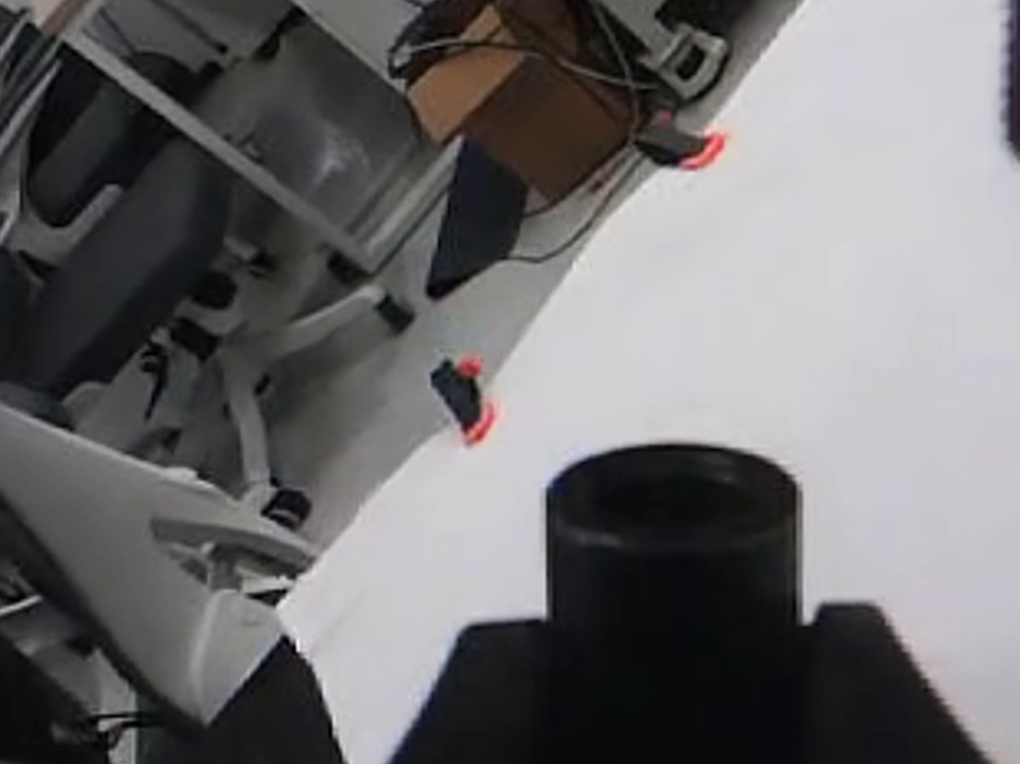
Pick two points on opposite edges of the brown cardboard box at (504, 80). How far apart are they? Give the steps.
Actual size ≈ 39.0 cm
Endpoints: (461, 5), (568, 191)
Size in the image = √((568 - 461)² + (191 - 5)²) = 215 px
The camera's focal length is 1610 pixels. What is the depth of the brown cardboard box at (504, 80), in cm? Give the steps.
Distance = focal length · actual size / size in the image = 1610 · 39.0 / 215 = 292.0 cm
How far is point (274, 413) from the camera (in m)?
3.231
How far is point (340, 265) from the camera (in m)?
3.506
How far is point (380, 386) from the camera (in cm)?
296.2
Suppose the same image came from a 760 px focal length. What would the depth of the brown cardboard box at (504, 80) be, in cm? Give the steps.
Distance = focal length · actual size / size in the image = 760 · 39.0 / 215 = 137.9 cm
